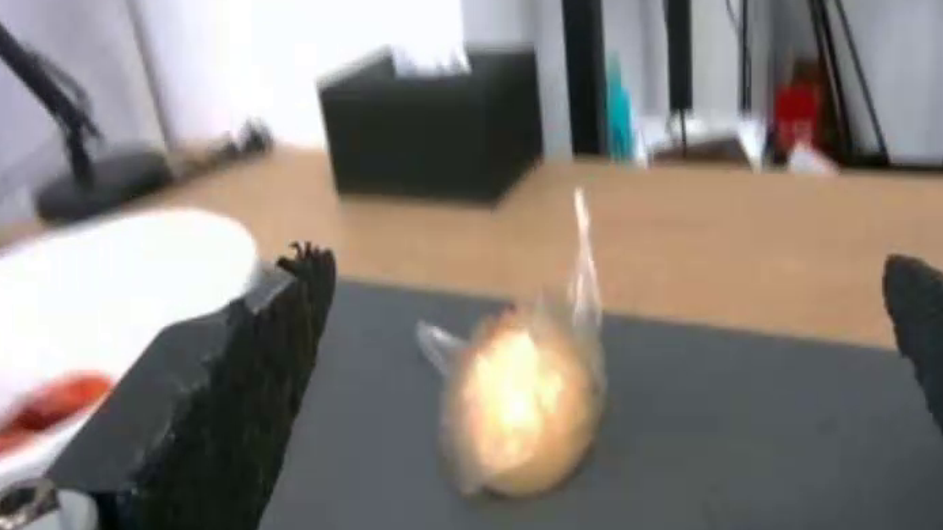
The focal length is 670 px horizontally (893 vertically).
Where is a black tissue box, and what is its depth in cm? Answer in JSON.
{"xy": [449, 137], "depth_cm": 64.1}
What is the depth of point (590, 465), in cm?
35.5
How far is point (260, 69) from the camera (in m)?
0.883
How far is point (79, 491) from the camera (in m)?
0.069
